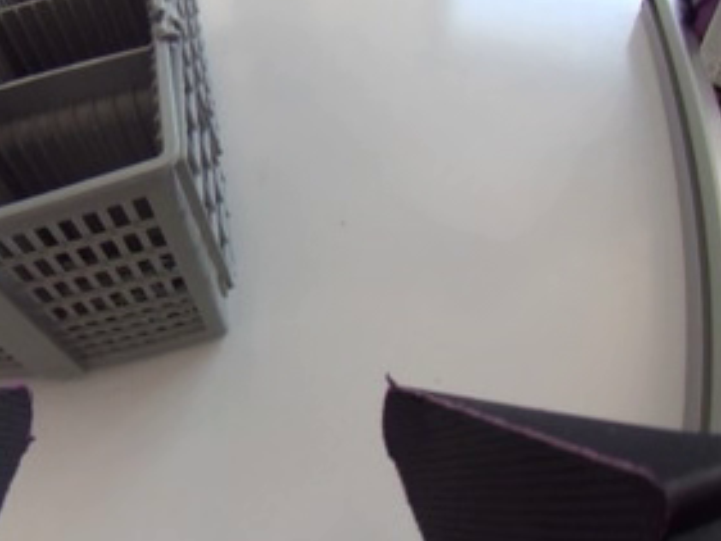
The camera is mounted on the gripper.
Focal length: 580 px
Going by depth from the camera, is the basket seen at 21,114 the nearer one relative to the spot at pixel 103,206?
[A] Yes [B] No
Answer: [B]
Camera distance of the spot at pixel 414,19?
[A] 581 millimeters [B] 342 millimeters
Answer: [B]
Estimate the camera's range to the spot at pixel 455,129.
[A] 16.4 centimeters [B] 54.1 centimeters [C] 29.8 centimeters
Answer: [C]
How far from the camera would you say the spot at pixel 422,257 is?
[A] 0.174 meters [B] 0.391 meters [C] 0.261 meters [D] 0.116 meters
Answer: [C]
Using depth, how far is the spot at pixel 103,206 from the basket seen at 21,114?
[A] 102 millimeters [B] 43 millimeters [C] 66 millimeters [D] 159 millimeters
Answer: [C]
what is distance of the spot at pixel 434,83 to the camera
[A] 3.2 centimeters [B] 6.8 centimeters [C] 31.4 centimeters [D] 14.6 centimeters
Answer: [C]
